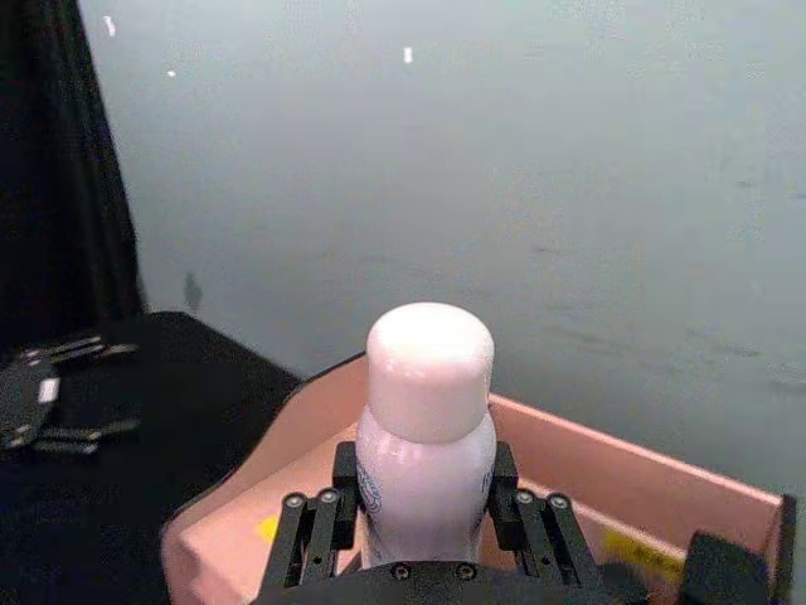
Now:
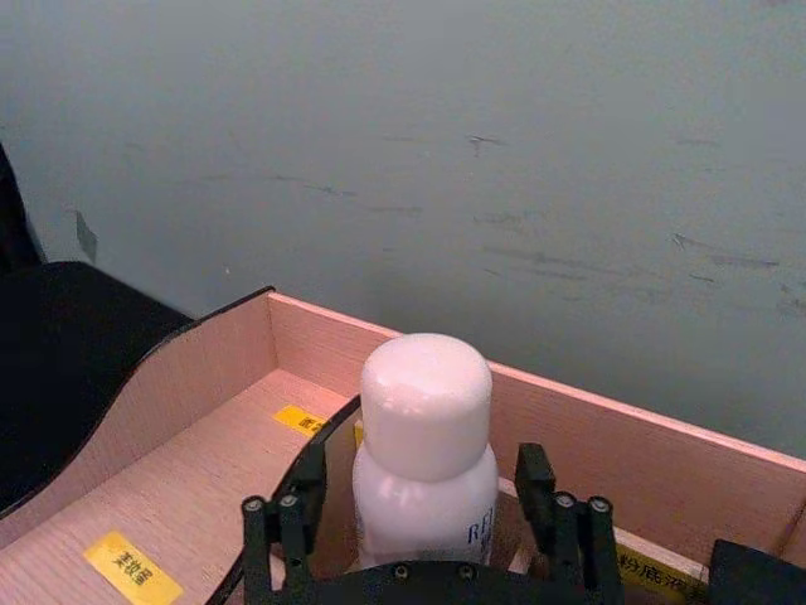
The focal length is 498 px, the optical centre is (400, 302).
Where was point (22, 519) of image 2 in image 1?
[213, 504]
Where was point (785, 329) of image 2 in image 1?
[772, 401]
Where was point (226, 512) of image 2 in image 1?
hidden
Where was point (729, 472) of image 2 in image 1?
[723, 500]
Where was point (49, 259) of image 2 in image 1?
[154, 308]
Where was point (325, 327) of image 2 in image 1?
hidden
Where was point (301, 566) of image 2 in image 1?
on the gripper
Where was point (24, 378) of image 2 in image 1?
[153, 409]
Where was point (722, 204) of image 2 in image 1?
[721, 308]
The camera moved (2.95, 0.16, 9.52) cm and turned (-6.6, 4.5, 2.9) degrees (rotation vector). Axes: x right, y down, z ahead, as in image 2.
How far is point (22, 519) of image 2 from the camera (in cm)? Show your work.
Match in image 1: (213, 504)
Lens distortion: small
Without the rotation = (213, 504) rotated by (6.6, -4.5, -2.9) degrees = (185, 455)
Shift in x = 185 - 22 = 163 px
Pixels from centre = 185 - 400 = -215 px
Depth = (focal length · move right - pixels from centre · move ahead) / shift = (498 · 2.95 - (-215) · 9.52) / 163 = (1469.1 - (-2046.8)) / 163 = 3515.9 / 163 = 21.6 cm
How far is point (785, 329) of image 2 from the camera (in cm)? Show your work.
Match in image 1: (772, 401)
Lens distortion: small
Without the rotation = (772, 401) rotated by (6.6, -4.5, -2.9) degrees = (713, 322)
Shift in x = 713 - 785 = -72 px
Pixels from centre = 713 - 400 = 313 px
Depth = (focal length · move right - pixels from centre · move ahead) / shift = (498 · 2.95 - 313 · 9.52) / (-72) = (1469.1 - 2979.76) / (-72) = -1510.66 / (-72) = 21.0 cm
